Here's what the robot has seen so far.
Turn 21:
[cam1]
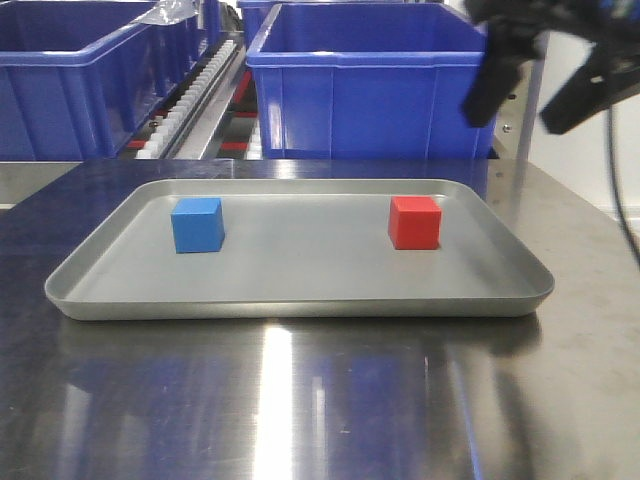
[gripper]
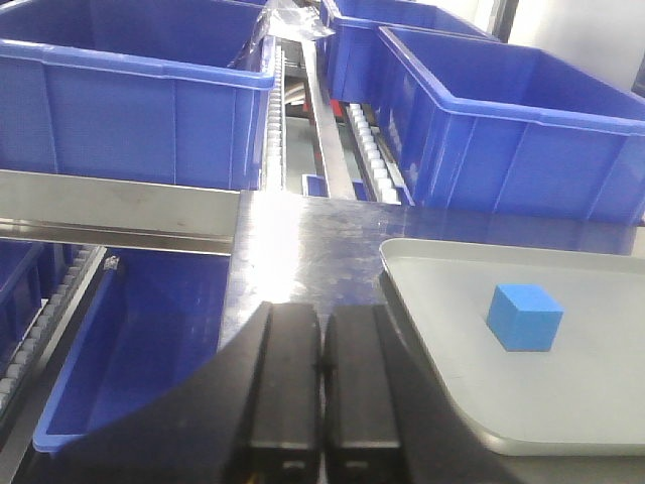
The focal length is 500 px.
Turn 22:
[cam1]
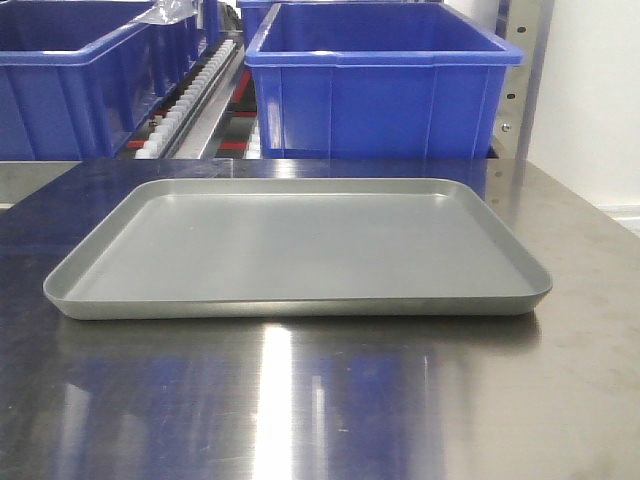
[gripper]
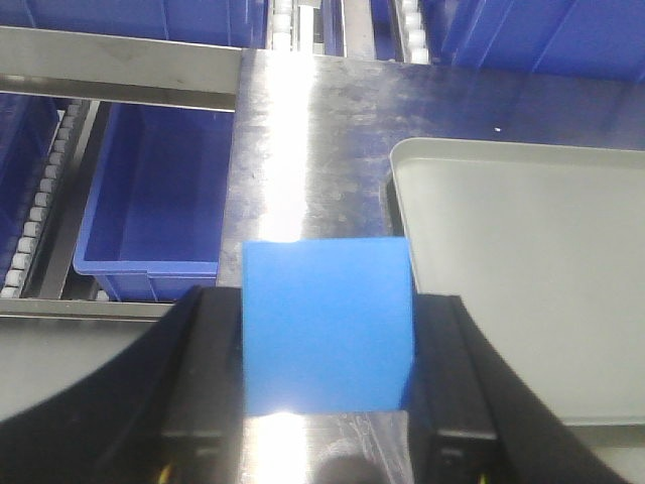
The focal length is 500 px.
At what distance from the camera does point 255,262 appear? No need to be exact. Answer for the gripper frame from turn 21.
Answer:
0.44m
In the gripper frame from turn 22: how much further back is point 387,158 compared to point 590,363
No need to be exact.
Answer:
0.12m
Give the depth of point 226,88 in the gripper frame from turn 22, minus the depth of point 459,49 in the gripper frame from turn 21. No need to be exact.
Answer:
-0.36m
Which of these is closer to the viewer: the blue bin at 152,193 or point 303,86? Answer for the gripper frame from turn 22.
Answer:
point 303,86
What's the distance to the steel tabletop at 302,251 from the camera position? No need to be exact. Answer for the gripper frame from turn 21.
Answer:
0.47m
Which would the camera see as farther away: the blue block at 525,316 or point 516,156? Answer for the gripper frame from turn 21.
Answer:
point 516,156
